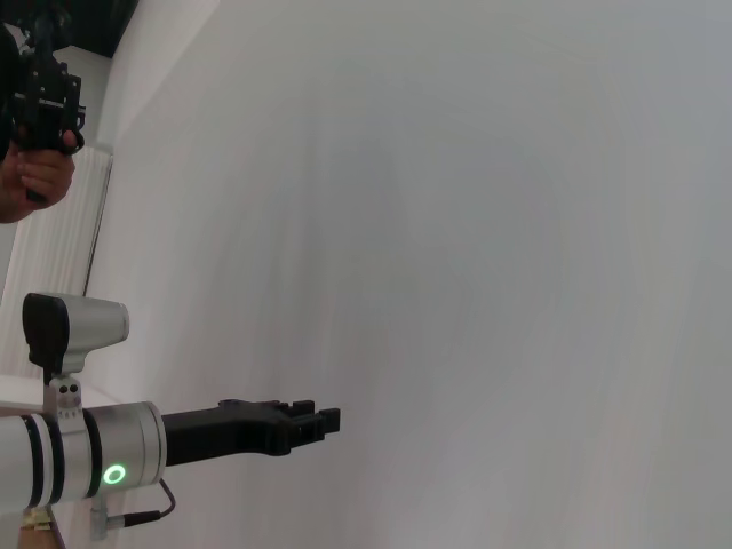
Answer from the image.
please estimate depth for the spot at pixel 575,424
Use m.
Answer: Close to 0.506 m.
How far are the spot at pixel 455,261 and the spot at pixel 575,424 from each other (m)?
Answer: Close to 0.198 m.
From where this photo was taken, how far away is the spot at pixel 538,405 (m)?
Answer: Somewhere near 0.537 m.
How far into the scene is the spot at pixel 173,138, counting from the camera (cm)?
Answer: 166.0 cm or so.
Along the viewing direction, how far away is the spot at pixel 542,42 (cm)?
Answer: It's roughly 60.7 cm from the lens.
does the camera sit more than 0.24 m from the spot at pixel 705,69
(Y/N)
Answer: Y
